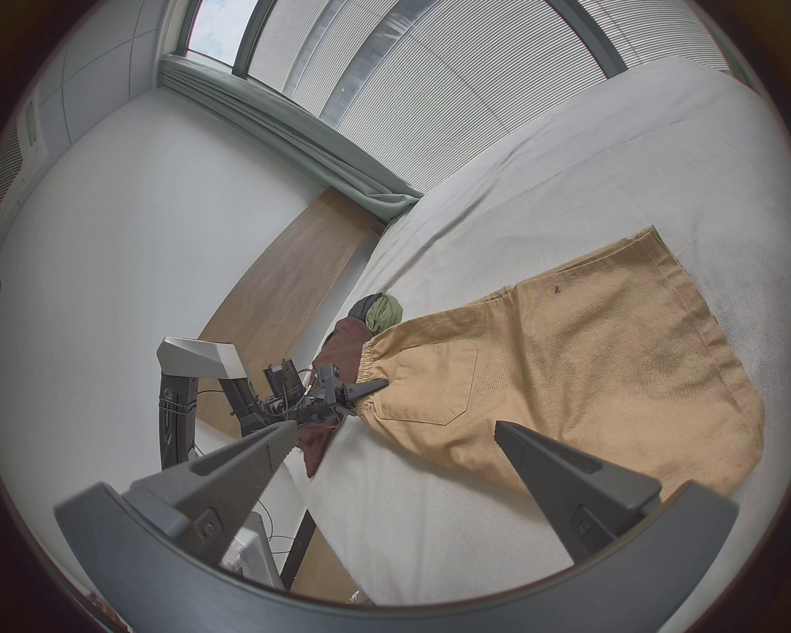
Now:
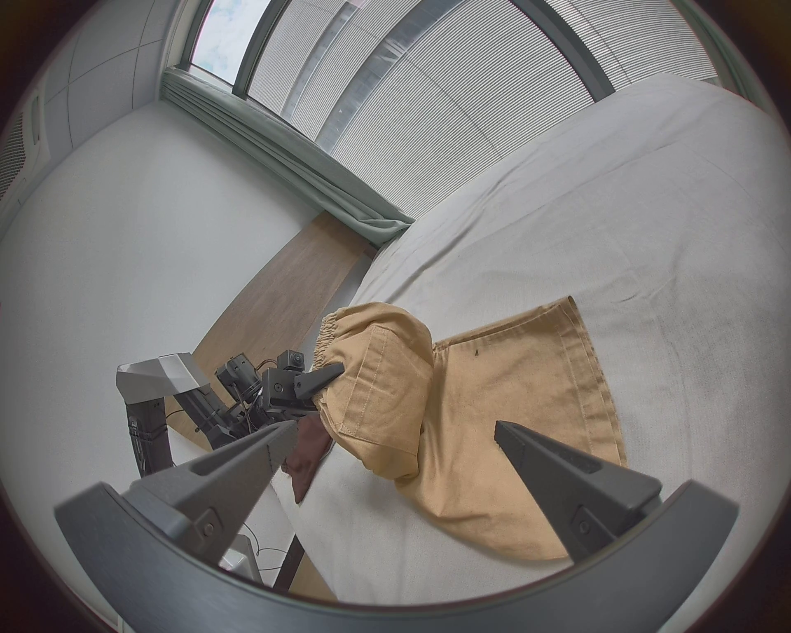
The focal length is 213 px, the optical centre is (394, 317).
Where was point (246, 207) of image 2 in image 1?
[251, 186]
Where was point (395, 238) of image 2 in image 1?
[404, 213]
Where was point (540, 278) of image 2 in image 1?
[560, 240]
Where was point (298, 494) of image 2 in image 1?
[310, 468]
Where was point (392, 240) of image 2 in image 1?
[401, 215]
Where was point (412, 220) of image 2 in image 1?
[420, 195]
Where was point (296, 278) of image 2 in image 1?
[304, 255]
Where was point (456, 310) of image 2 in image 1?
[472, 276]
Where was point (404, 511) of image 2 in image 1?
[424, 480]
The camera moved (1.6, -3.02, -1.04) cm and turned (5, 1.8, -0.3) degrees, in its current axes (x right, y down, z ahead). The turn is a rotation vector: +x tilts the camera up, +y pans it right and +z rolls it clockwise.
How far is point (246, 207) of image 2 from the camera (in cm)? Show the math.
Match in image 1: (251, 186)
Lens distortion: too large to triangulate
Estimated depth: about 102.5 cm
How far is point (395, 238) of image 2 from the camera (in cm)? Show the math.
Match in image 1: (404, 213)
Lens distortion: small
Without the rotation = (404, 213) rotated by (-5, -1.8, 0.3) degrees = (398, 235)
Disparity in x = 398 - 395 = 3 px, too small to triangulate
Estimated depth: about 127.6 cm
